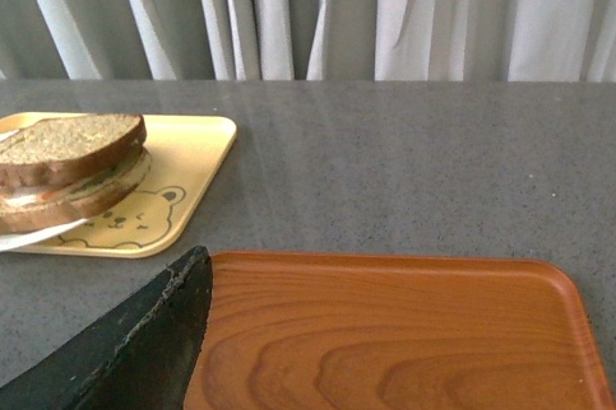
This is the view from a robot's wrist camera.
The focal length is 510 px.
what in-plane offset gets the end effector aligned with the brown wooden tray seen at (330, 352) in the wrist cam view
Measure in centimeters.
4.2 left, 22.7 down
On which side, left or right, of the fingers is the sandwich seen at (58, 171)?
left
How far forward until the jaws are level with the brown wooden tray seen at (330, 352), in centimeters? Just the number.
15.6
How far should I advance the hand so its fingertips are level with the sandwich seen at (58, 171), in centimeters? Just the number.
27.7
